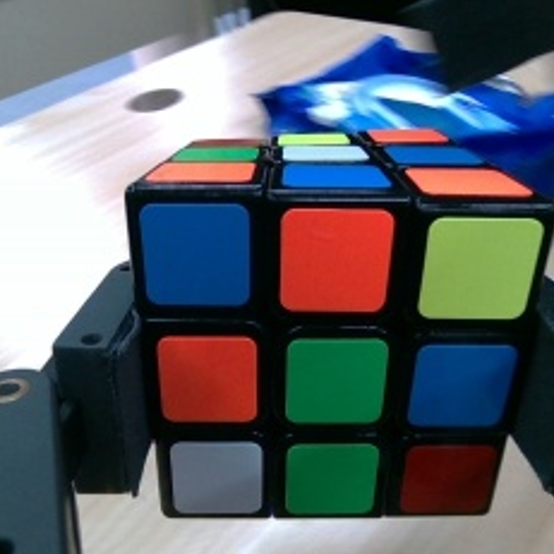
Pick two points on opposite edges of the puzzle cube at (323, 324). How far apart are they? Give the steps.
Actual size ~ 5.8 cm
Edges: (145, 328), (533, 320)
Size in the image = sqrt((533 - 145)**2 + (328 - 320)**2) = 388 px
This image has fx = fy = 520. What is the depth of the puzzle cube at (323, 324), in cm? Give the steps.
Depth = focal length * actual size / size in the image = 520 * 5.8 / 388 = 7.8 cm
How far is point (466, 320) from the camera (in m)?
0.077
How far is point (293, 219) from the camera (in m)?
0.072
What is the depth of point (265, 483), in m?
0.088
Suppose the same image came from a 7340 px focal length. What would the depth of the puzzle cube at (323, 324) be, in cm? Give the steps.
Depth = focal length * actual size / size in the image = 7340 * 5.8 / 388 = 109.7 cm
